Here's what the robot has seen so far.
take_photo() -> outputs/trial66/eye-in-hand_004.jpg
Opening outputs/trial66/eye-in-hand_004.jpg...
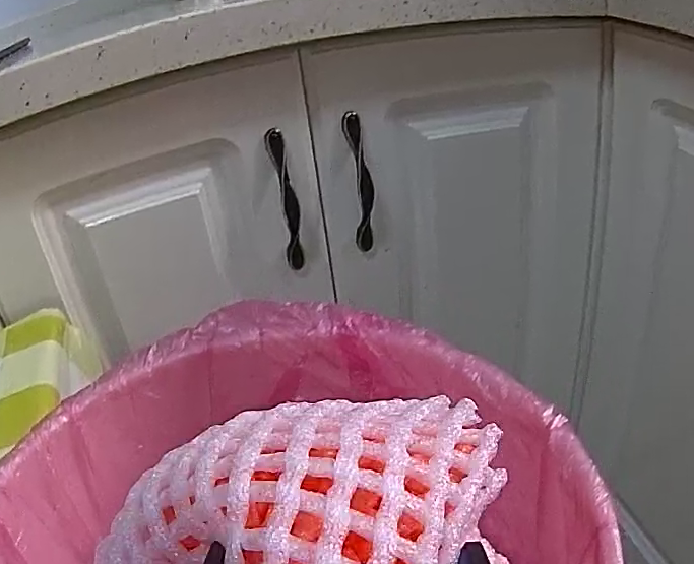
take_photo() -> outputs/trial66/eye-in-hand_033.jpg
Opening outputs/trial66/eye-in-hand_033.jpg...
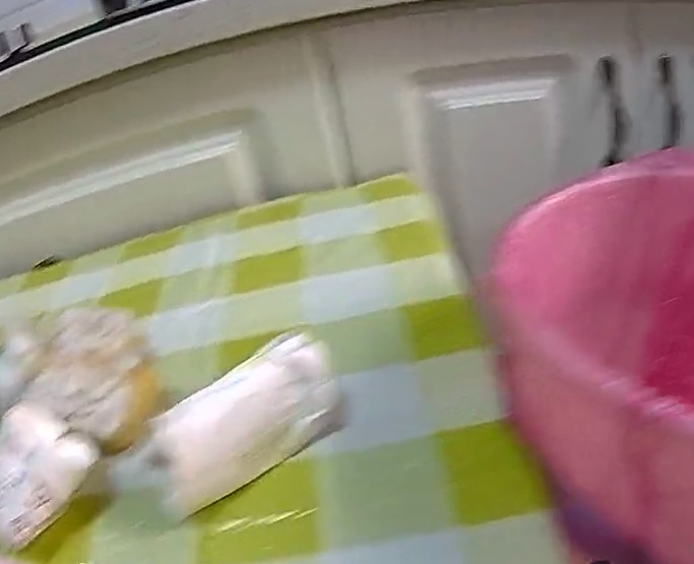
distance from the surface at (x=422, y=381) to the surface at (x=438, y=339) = 37 millimetres
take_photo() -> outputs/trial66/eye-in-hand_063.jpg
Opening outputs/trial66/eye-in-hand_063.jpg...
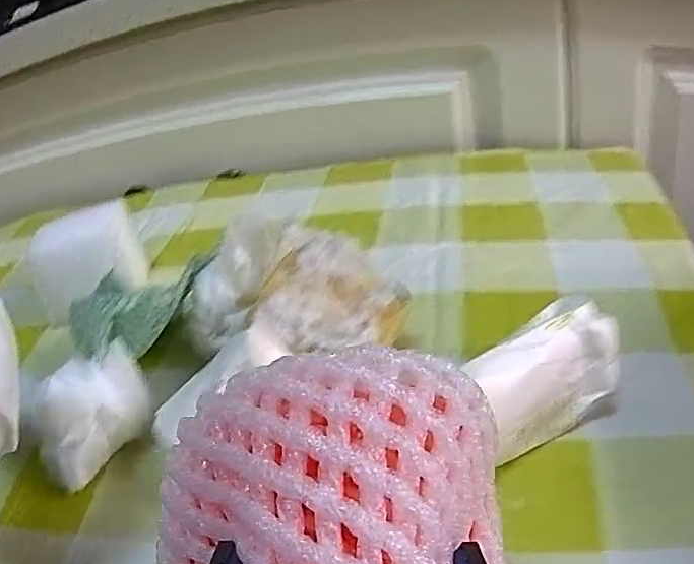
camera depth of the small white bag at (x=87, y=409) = 252 millimetres
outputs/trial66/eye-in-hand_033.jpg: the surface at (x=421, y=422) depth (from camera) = 293 millimetres
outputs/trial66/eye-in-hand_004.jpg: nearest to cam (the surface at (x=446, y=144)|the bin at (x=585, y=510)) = The bin at (x=585, y=510)
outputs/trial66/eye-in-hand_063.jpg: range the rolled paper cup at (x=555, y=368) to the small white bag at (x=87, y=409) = 196 millimetres
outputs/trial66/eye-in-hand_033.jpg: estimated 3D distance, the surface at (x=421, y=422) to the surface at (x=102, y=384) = 163 millimetres
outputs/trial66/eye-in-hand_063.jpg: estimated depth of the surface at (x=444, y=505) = 103 millimetres
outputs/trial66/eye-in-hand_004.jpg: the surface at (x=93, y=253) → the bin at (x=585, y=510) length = 429 millimetres
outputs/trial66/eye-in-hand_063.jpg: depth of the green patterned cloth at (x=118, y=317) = 270 millimetres
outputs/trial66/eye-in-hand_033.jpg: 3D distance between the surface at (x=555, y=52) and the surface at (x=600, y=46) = 47 millimetres
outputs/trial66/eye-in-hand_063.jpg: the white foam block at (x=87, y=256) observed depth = 378 millimetres
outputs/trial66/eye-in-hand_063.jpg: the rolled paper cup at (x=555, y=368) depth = 235 millimetres
